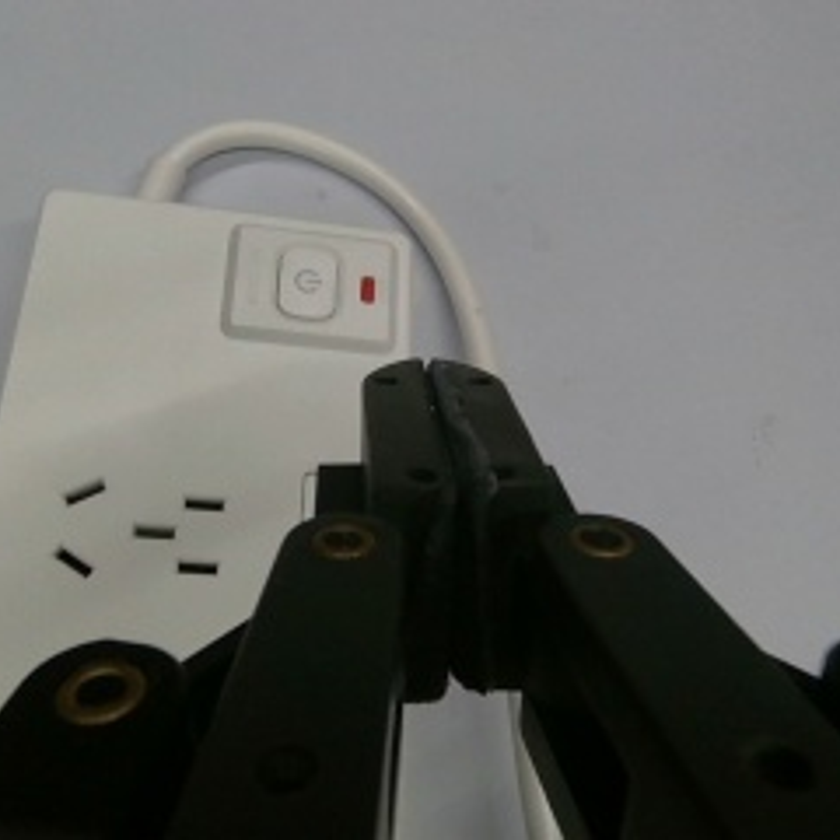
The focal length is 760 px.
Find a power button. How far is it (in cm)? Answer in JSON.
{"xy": [309, 264], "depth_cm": 17.4}
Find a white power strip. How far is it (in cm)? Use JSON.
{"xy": [211, 320], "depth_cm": 16.9}
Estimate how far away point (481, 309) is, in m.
0.199
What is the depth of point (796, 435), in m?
0.217
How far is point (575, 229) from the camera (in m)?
0.228
